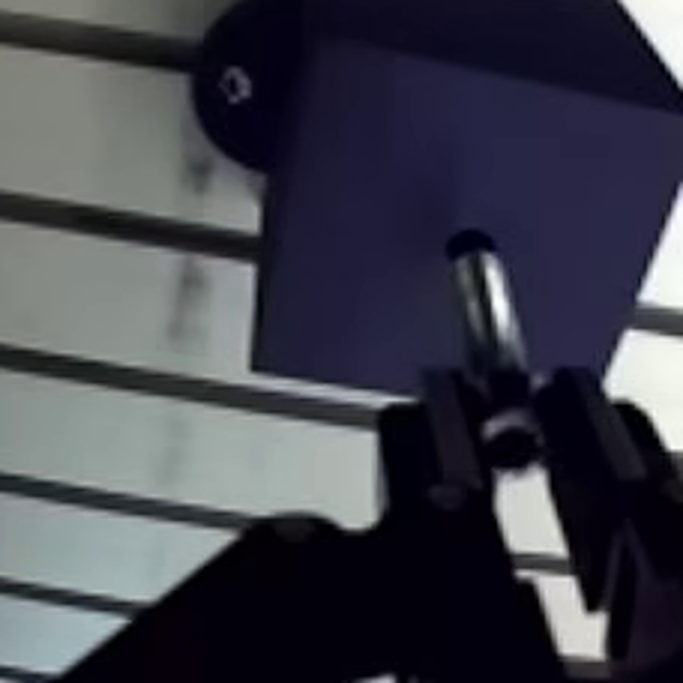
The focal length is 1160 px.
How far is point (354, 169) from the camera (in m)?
0.21
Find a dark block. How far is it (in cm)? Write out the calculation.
Position in the image: (498, 121)
Endpoints: (278, 150), (663, 225)
Size in the image = sqrt((663 - 278)**2 + (225 - 150)**2) = 392 px
Physical size ~ 7.6 cm
Distance = focal length * physical size / size in the image = 1160 * 7.6 / 392 = 22.5 cm
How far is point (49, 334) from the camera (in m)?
0.32
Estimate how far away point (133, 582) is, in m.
0.38
